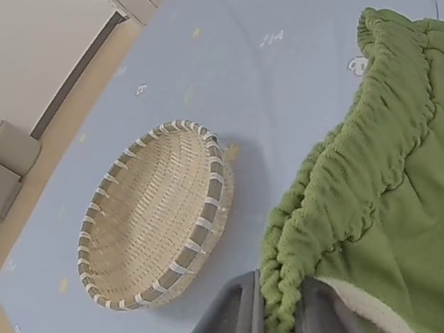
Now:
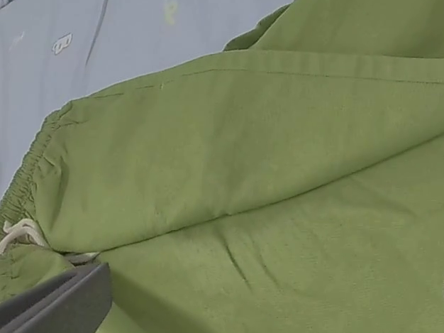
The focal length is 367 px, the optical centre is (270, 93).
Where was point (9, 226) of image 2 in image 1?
[331, 295]
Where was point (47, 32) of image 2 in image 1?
[331, 46]
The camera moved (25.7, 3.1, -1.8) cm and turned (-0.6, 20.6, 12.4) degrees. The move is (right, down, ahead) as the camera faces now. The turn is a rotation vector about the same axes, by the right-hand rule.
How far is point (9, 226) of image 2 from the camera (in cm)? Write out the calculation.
In image 1: (331, 295)
Lens distortion: too large to triangulate
Estimated depth ≈ 32.3 cm
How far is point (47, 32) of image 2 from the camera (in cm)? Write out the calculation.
In image 1: (331, 46)
Lens distortion: too large to triangulate
Estimated depth ≈ 56.4 cm
